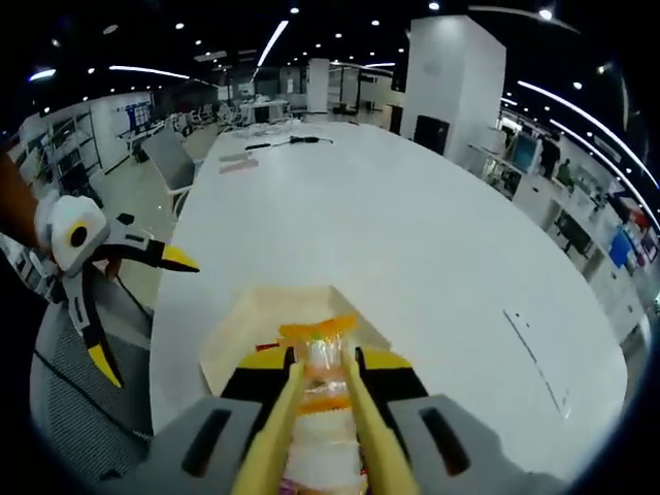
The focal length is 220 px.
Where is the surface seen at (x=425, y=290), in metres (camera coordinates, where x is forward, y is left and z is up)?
(0.325, -0.163, -0.060)

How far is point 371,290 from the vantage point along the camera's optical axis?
0.324 metres

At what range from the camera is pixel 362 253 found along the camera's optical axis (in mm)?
384

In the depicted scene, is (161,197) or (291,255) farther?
(161,197)

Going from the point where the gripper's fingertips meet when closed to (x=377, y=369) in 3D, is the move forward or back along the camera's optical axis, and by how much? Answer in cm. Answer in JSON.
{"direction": "back", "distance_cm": 4.8}

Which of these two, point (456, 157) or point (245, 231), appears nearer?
point (245, 231)

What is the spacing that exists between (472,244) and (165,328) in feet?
2.040

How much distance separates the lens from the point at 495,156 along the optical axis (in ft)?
5.231

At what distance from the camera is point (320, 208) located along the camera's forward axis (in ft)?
1.602

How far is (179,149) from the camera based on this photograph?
116.8 centimetres

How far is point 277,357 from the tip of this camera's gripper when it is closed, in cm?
5.0

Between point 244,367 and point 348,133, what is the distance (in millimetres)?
1345

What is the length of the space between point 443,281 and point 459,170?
78.8 centimetres

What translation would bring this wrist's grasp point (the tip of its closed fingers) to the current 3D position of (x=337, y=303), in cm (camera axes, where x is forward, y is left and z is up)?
(15.1, -0.5, -1.0)

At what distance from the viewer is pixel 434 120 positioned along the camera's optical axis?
79.28 inches

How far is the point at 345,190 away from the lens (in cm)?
56.3

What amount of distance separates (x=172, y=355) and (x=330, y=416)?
0.718 feet

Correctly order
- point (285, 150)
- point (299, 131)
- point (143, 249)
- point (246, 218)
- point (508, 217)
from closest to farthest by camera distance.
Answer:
point (143, 249), point (246, 218), point (508, 217), point (285, 150), point (299, 131)

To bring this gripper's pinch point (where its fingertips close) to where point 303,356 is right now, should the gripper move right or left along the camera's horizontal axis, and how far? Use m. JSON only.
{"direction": "left", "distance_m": 0.024}

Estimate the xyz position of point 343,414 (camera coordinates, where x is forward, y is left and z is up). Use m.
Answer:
(0.186, -0.020, -0.172)

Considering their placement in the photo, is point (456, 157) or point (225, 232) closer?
point (225, 232)

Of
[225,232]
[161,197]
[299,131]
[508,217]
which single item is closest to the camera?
[225,232]

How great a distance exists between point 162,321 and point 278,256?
228 mm

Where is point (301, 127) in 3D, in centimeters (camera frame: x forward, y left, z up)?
(126.9, 15.8, 84.1)

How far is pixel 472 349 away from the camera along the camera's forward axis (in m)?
0.242

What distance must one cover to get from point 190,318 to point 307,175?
0.513 meters

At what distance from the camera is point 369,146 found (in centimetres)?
93.5
